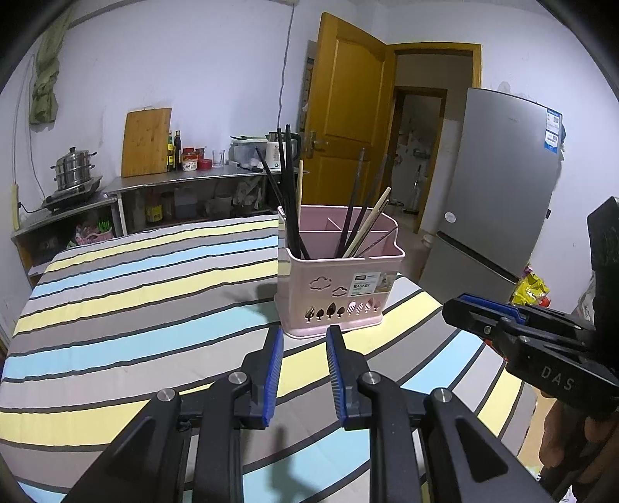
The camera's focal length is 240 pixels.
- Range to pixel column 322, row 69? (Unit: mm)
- 1137 mm
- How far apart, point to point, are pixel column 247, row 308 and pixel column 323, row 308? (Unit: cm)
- 11.2 cm
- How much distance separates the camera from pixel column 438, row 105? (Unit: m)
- 2.241 m
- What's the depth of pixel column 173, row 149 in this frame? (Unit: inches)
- 47.3 in
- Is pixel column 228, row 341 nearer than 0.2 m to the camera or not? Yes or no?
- no
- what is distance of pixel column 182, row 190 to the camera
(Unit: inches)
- 51.6 in
